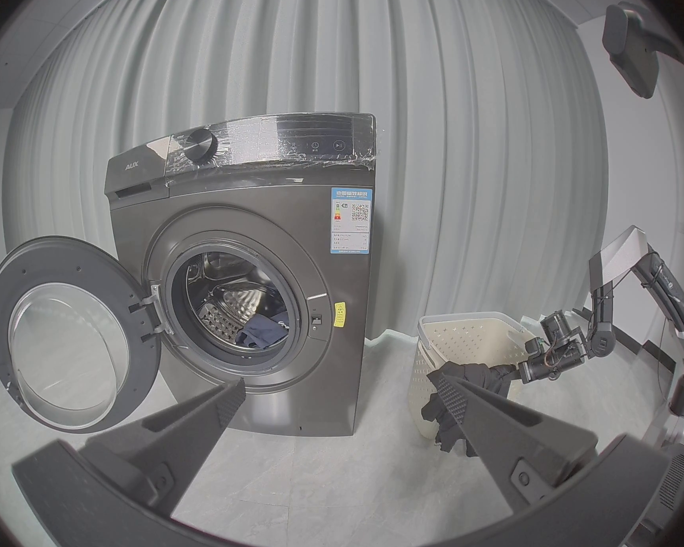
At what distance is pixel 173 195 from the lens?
0.300m

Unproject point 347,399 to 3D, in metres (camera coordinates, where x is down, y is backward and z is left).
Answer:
(0.328, -0.481, -0.015)

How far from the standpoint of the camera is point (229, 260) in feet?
2.142

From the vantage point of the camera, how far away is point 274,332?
1.839ft

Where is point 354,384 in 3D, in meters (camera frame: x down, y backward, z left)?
(0.270, -0.463, -0.030)

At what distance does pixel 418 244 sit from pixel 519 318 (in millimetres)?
986

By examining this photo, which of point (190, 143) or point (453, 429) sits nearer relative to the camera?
point (190, 143)

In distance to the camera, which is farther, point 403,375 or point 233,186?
point 403,375

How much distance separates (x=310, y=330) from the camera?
413 millimetres

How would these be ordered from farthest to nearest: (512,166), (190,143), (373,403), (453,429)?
(512,166) → (373,403) → (453,429) → (190,143)

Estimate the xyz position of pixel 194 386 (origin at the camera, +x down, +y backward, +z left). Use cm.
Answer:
(32.4, -45.9, 42.2)

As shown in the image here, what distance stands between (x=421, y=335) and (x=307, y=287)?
1.295 feet

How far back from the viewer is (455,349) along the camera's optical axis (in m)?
0.694

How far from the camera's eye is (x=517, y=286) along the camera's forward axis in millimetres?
1077

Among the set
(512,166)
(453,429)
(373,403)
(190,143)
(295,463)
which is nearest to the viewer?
(190,143)

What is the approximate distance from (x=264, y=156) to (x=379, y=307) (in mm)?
854

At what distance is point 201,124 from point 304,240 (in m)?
0.863

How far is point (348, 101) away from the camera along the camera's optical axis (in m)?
0.688

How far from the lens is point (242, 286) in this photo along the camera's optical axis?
0.698m

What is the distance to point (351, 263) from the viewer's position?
363 millimetres

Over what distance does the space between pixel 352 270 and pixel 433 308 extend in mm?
879

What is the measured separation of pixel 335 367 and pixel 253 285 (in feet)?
1.406
